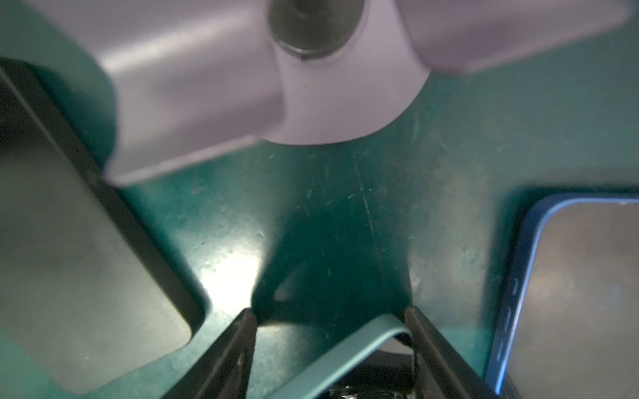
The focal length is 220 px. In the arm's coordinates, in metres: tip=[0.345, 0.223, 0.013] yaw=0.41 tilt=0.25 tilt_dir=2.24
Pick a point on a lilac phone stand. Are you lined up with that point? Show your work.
Lilac phone stand: at (345, 103)
Going straight down, the gripper lands at: (326, 317)
Gap right in the image ≈ 0.007 m
Gap up in the image ≈ 0.081 m
Image right, in the arm's axes = (cos(yaw), sin(yaw)) = (cos(0.41), sin(0.41)) = (0.917, 0.399)
Image up, in the arm's axes = (-sin(yaw), cos(yaw)) = (-0.399, 0.917)
Move = gap right * image right + gap up * image up = 0.007 * (0.917, 0.399) + 0.081 * (-0.399, 0.917) = (-0.026, 0.077) m
Target = tip + move = (0.345, 0.223) + (-0.026, 0.077) = (0.319, 0.300) m
Length of the move = sqrt((-0.026)^2 + 0.077^2) = 0.081 m
Lined up (within 0.02 m)? 0.081 >= 0.02, so no
